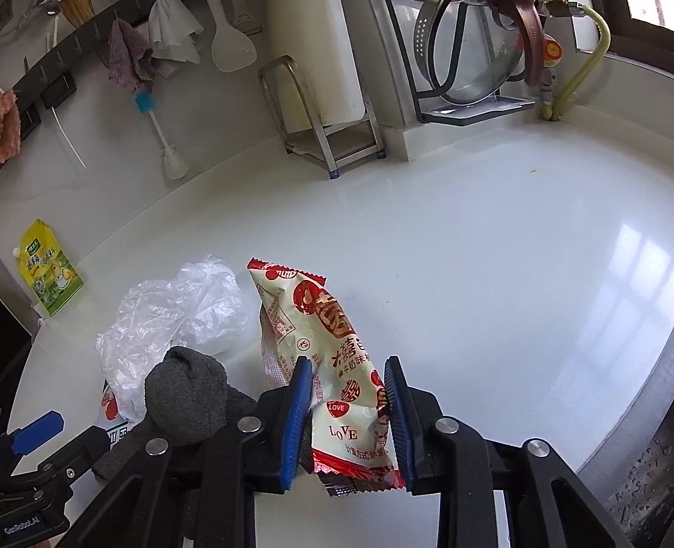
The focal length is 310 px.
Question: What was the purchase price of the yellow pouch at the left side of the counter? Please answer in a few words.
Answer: The photo cannot show that.

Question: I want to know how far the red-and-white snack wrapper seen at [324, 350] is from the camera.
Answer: 13.2 cm

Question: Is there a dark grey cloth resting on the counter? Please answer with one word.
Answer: Yes

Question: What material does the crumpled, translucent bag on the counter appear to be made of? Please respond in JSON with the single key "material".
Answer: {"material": "plastic"}

